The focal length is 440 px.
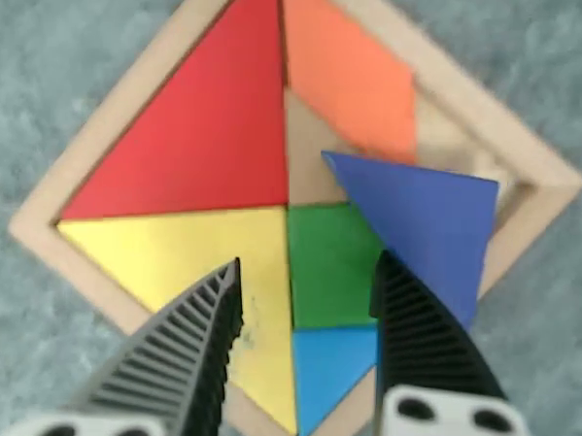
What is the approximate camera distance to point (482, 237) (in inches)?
4.75

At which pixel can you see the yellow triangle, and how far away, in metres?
[183, 248], 0.132 metres

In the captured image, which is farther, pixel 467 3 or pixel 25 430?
pixel 467 3

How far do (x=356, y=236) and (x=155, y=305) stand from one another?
0.06 m

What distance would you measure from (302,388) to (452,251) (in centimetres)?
6.0

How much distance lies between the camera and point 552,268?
0.13m

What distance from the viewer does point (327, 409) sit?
0.13 metres

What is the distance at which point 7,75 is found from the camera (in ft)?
0.46

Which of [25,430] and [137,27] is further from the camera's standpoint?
[137,27]

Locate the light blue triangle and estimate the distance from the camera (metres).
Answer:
[334,373], 0.131 metres

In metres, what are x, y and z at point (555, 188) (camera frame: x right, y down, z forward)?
(0.075, -0.008, 0.125)

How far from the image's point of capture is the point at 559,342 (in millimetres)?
135

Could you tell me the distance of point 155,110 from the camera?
0.425 ft

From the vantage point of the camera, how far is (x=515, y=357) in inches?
5.36

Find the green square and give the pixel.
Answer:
[328,267]

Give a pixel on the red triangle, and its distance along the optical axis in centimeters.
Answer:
[207, 130], 12.9 centimeters

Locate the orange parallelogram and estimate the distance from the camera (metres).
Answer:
(348,71), 0.125 metres

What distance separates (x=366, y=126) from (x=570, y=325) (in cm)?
8.7

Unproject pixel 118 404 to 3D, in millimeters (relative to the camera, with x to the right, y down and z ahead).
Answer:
(-31, 33, 78)

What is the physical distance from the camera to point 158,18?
0.14m

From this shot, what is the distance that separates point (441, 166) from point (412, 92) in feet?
0.08

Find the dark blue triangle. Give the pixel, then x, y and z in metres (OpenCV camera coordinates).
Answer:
(421, 227), at (0.036, 0.003, 0.122)
